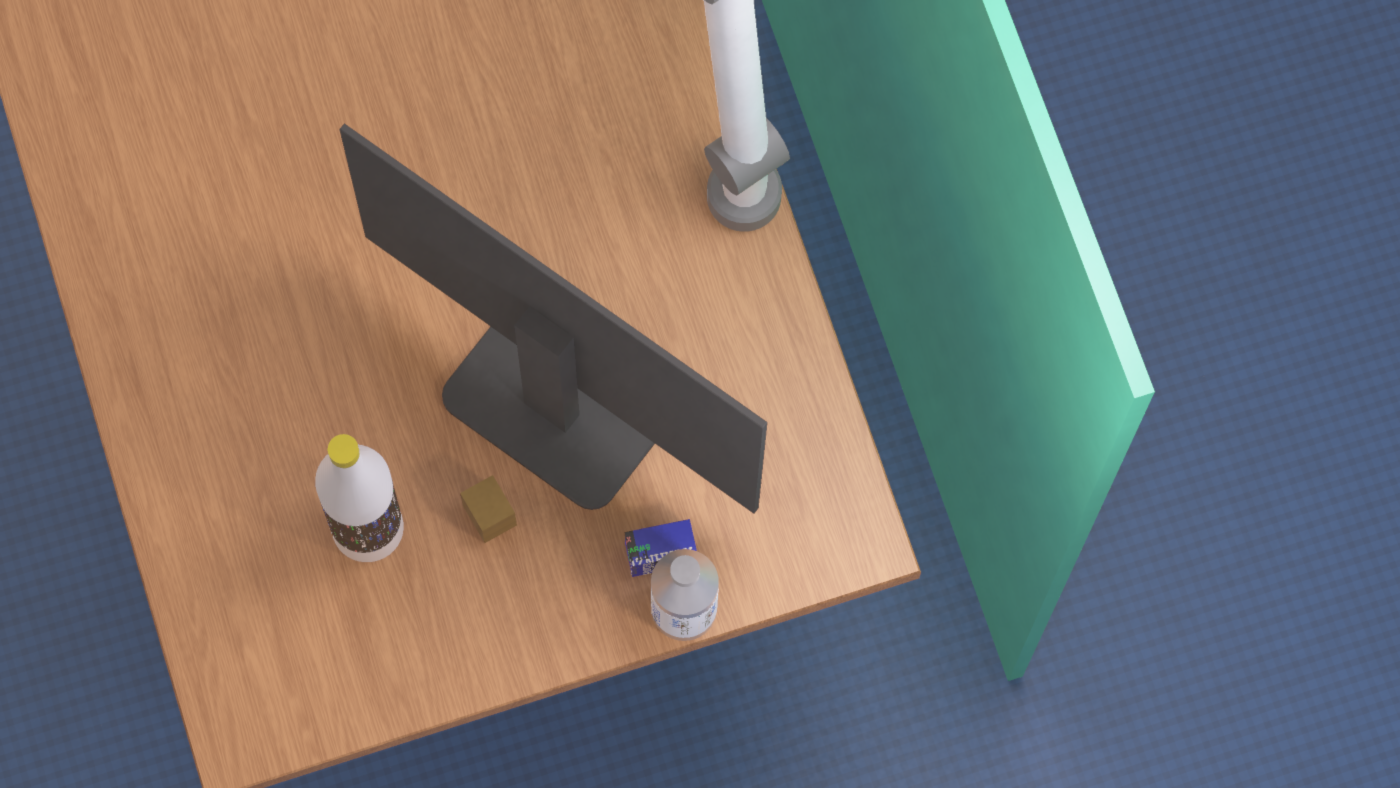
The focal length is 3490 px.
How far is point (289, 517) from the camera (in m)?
3.702
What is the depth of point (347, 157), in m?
3.459
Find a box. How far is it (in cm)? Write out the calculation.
Location: (656, 544)
Endpoints: (627, 554), (694, 540)
Span in the image = sqrt((694 - 627)**2 + (554 - 540)**2) = 68 px
Physical span ~ 7.2 cm
Depth = focal length * physical span / span in the image = 3490 * 7.2 / 68 = 369.5 cm
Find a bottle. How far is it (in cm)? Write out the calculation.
Location: (684, 594)
Endpoints: (651, 595), (717, 595)
Span in the image = 717 - 651 = 66 px
Physical span ~ 6.7 cm
Depth = focal length * physical span / span in the image = 3490 * 6.7 / 66 = 354.3 cm
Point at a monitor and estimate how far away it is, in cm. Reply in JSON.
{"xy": [569, 354], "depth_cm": 350.2}
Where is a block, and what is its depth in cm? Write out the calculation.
Location: (488, 509)
Endpoints: (475, 485), (502, 532)
Span in the image = sqrt((502 - 475)**2 + (532 - 485)**2) = 54 px
Physical span ~ 5.7 cm
Depth = focal length * physical span / span in the image = 3490 * 5.7 / 54 = 368.4 cm
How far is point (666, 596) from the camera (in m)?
3.547
